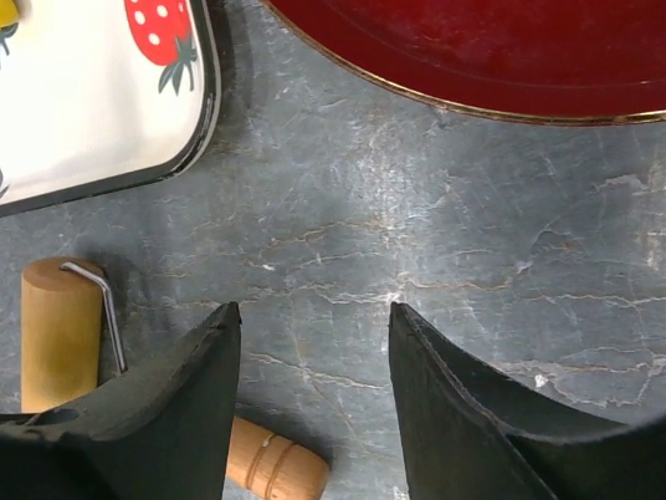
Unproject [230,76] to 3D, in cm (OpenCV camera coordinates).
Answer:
(-4.4, -7.5, 23.1)

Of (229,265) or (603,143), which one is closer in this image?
(603,143)

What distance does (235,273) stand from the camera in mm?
256

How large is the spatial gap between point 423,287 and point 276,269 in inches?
2.71

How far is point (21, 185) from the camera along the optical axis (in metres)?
0.306

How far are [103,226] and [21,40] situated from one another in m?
0.107

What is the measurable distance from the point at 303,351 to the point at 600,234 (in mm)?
135

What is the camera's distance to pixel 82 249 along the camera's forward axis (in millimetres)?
302

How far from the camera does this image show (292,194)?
231 millimetres

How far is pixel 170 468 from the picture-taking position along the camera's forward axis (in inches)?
3.03

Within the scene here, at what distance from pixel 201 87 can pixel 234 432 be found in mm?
158

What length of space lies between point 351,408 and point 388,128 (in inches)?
4.98

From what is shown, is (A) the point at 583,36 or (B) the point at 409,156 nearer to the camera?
(A) the point at 583,36

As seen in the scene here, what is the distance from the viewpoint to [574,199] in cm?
18.4

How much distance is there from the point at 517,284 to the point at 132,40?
0.201 m

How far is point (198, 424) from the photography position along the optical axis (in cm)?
9.4

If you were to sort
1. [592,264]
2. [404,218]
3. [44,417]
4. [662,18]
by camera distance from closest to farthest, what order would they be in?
[44,417] → [662,18] → [592,264] → [404,218]

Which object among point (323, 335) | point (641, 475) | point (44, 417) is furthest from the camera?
point (323, 335)

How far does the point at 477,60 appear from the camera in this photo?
182mm

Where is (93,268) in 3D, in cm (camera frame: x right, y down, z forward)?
(-13.1, 1.0, 29.0)

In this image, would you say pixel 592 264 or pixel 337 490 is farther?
pixel 337 490

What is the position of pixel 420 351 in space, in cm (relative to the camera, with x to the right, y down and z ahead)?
(1.7, 2.0, 10.5)

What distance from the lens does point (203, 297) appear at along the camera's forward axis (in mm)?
269
